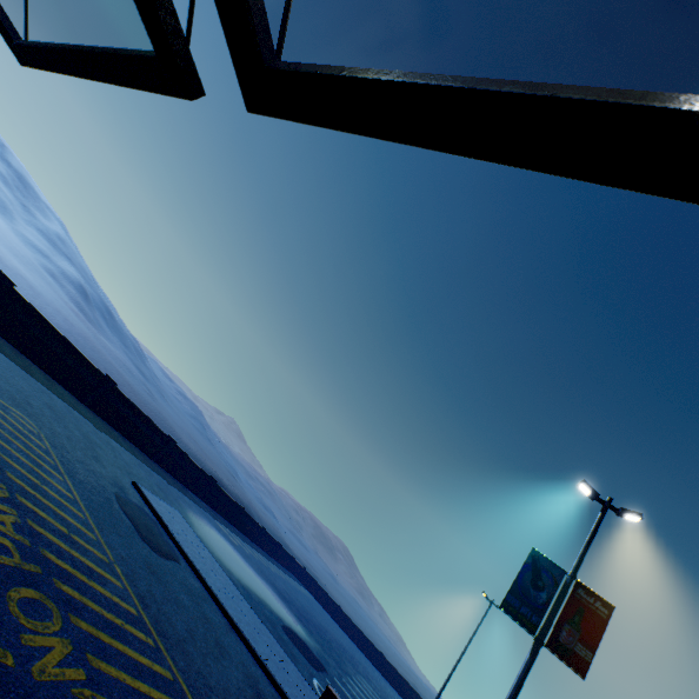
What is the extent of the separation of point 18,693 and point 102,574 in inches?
126

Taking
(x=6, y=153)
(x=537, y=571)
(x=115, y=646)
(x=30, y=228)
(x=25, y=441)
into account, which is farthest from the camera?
(x=6, y=153)

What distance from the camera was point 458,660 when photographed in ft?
87.0

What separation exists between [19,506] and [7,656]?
2859 mm

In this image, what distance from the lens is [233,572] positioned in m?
15.6

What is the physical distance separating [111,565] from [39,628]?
2.89 meters

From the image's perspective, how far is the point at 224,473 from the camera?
50651mm

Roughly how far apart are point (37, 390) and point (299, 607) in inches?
878

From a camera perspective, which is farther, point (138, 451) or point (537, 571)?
point (138, 451)

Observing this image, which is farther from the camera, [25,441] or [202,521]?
[202,521]

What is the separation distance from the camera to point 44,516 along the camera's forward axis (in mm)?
5953

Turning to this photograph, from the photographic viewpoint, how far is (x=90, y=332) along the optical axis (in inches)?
1429

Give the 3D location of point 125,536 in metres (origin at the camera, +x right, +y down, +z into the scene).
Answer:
(-5.06, 4.21, 8.31)

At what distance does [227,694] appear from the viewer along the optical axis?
21.4ft

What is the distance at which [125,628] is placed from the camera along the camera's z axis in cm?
540

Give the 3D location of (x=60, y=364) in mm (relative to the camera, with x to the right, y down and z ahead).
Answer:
(-11930, 627, 15207)

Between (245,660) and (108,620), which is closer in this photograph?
(108,620)

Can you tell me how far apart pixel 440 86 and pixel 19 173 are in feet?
253

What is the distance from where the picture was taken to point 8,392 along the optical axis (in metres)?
9.23

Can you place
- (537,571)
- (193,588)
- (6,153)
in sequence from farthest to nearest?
(6,153)
(537,571)
(193,588)

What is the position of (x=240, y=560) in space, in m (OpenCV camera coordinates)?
(-5.82, 11.21, 19.71)

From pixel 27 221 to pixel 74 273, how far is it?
7.99 m

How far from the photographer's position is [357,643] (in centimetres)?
4315
